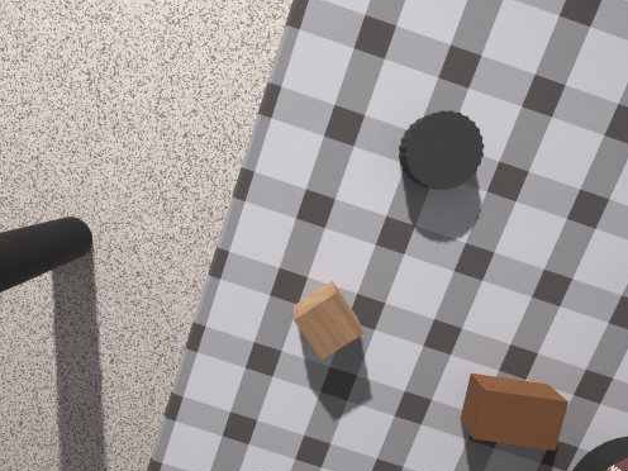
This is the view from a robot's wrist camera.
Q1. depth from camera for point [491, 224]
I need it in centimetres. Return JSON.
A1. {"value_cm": 23.9}

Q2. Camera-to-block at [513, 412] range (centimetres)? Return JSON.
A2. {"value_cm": 23.4}

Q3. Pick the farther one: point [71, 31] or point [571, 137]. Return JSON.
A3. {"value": "point [71, 31]"}

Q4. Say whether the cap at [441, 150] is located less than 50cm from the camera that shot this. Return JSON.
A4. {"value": true}

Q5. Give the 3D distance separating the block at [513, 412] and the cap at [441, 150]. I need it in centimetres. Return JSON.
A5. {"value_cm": 13.0}

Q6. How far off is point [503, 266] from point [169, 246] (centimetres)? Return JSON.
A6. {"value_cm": 84.4}

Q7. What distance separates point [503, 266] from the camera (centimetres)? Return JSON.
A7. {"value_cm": 24.3}

